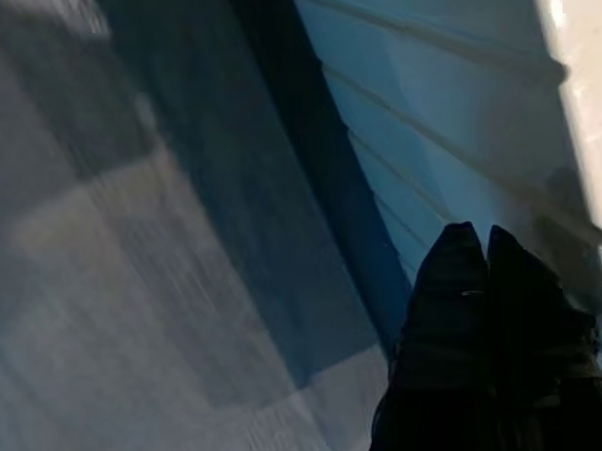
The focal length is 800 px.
[request] Compute the norm of the vector from the spot at pixel (0, 214) to the spot at pixel (344, 429). [cm]
[reply] 28.0
[request] Compute the norm of the vector from the spot at pixel (344, 306) to the spot at pixel (33, 290). [cm]
[reply] 20.1
[request] Compute the norm of the vector from the spot at pixel (208, 377) to the spot at pixel (41, 17). [cm]
[reply] 24.7
